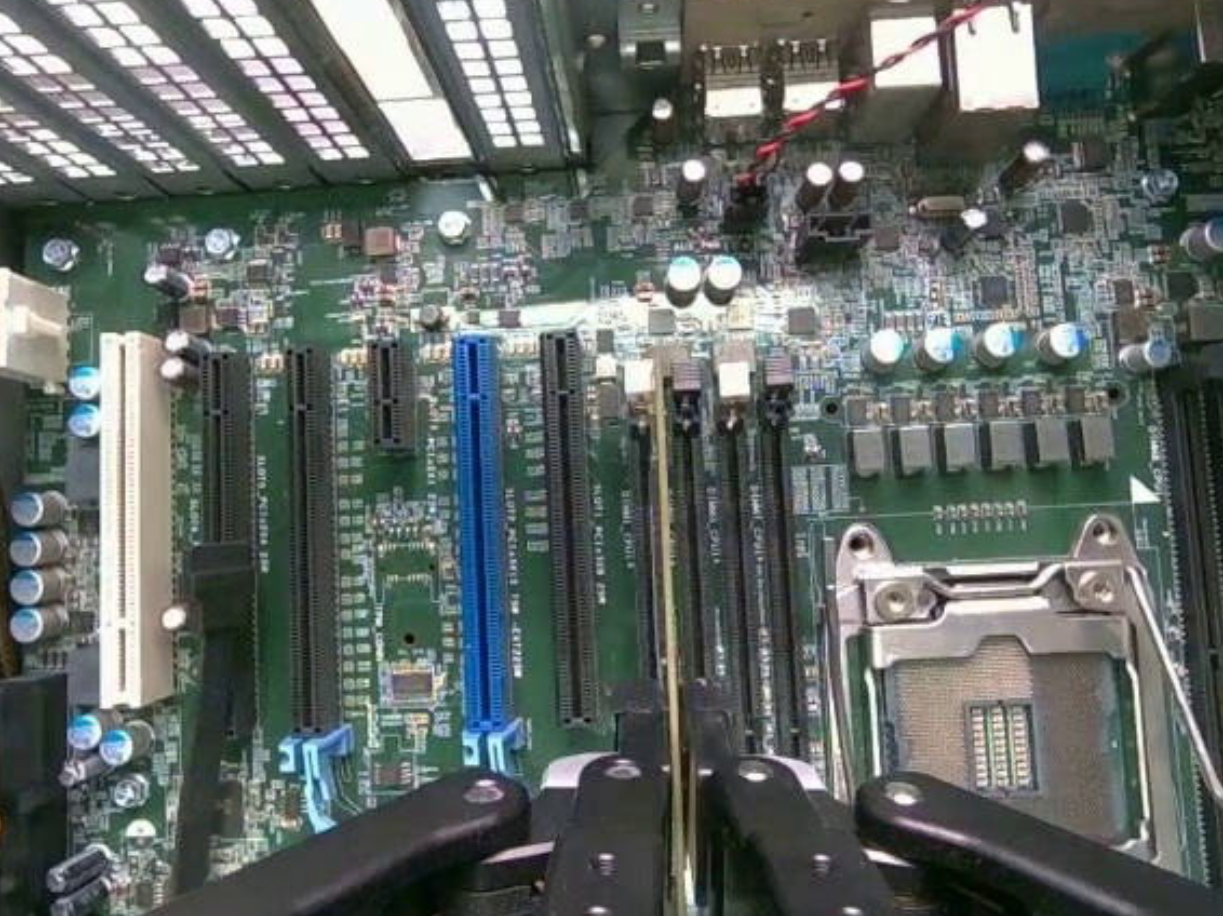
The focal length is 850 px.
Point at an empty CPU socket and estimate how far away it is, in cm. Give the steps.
Location: (995, 729)
Edges: (864, 699), (1166, 691)
Apparent size = √((1166 - 864)² + (699 - 691)²) = 302 px
Actual size ≈ 7.0 cm
Depth = focal length · actual size / apparent size = 850 · 7.0 / 302 = 19.7 cm
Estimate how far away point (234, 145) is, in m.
0.190
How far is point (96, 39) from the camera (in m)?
0.148
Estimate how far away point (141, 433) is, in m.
0.196
